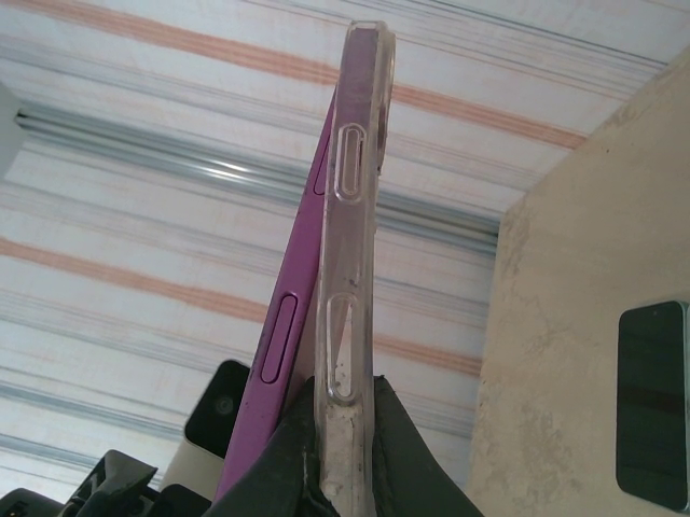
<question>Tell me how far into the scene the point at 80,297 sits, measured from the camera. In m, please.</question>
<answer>about 0.75 m</answer>
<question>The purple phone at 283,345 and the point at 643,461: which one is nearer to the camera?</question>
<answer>the purple phone at 283,345</answer>
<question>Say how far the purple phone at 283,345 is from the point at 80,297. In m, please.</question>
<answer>about 0.79 m</answer>
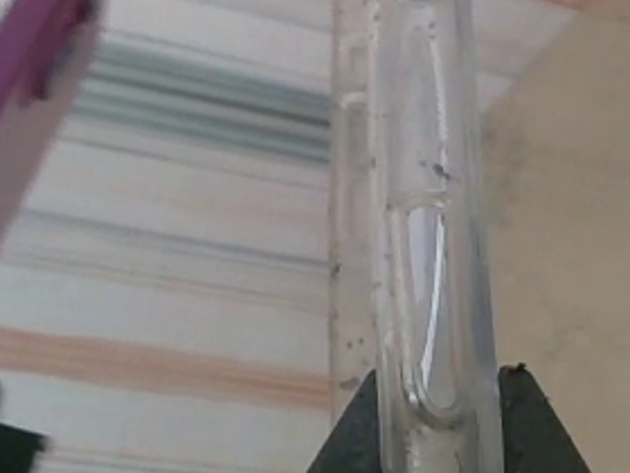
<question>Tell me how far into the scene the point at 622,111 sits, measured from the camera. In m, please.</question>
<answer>about 0.56 m</answer>
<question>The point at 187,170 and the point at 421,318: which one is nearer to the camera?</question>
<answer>the point at 421,318</answer>
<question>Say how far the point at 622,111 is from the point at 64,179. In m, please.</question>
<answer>about 0.52 m</answer>
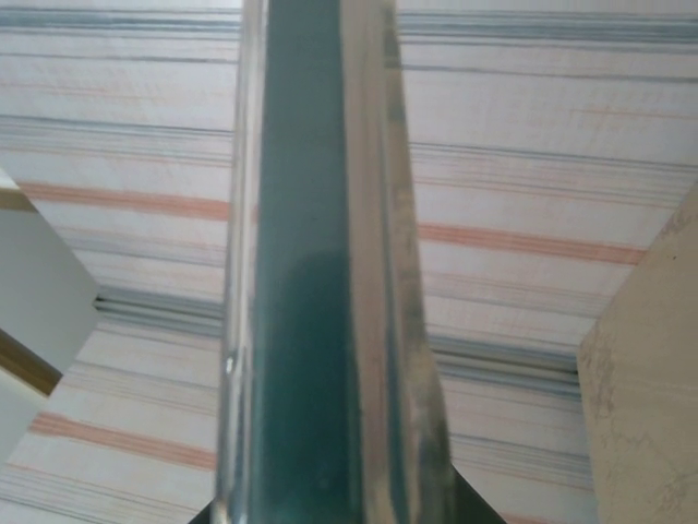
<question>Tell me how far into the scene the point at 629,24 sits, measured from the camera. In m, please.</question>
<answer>about 0.35 m</answer>
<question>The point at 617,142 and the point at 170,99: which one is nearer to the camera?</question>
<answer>the point at 617,142</answer>
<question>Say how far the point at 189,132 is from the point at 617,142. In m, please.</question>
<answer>about 0.49 m</answer>
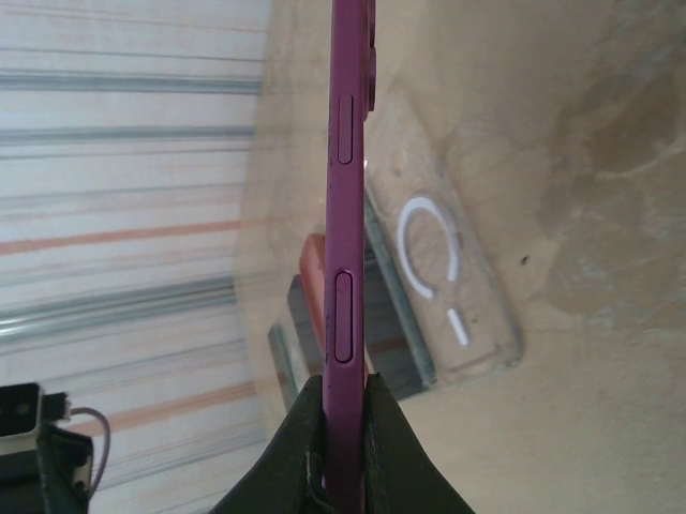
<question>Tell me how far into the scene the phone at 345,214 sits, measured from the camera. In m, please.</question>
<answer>about 0.08 m</answer>
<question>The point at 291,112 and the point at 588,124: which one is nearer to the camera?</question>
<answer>the point at 588,124</answer>
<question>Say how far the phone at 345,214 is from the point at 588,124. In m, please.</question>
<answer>about 0.10 m</answer>
